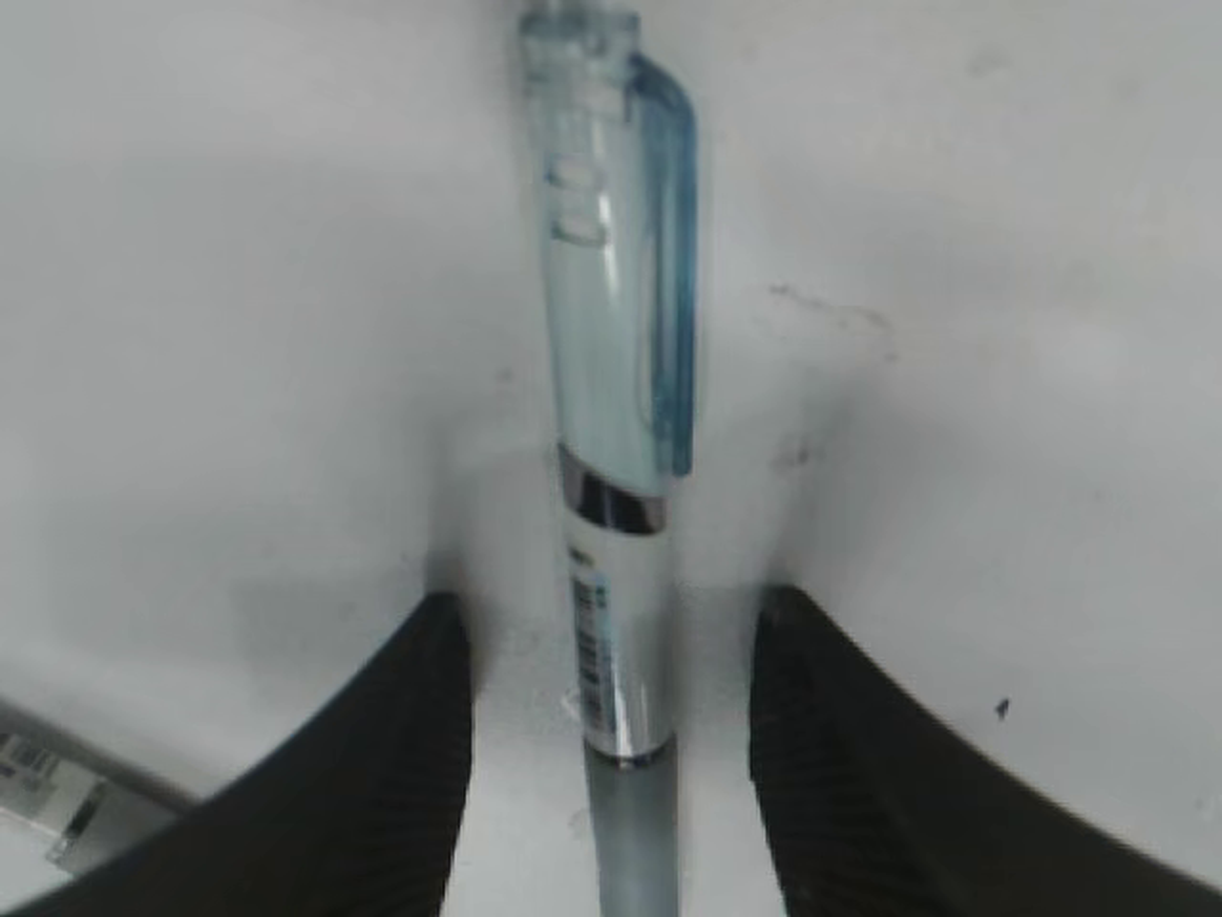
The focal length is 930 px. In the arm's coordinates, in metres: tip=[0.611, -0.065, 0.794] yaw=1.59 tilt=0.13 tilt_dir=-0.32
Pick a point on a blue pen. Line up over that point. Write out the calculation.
Blue pen: at (615, 518)
Going straight down, the gripper lands at: (605, 618)
Error right in the image: about 0.001 m
Error up in the image: about 0.024 m
Image right, in the arm's axes = (cos(yaw), sin(yaw)) = (cos(1.59), sin(1.59)) = (-0.019, 1.000)
Image up, in the arm's axes = (-sin(yaw), cos(yaw)) = (-1.000, -0.019)
Move = error right * image right + error up * image up = 0.001 * (-0.019, 1.000) + 0.024 * (-1.000, -0.019) = (-0.024, 0.001) m
New position = tip + move = (0.611, -0.065) + (-0.024, 0.001) = (0.587, -0.064) m
Length of the move = sqrt((-0.024)^2 + 0.001^2) = 0.024 m
Lined up already (within 0.02 m)? 0.024 >= 0.02, so no
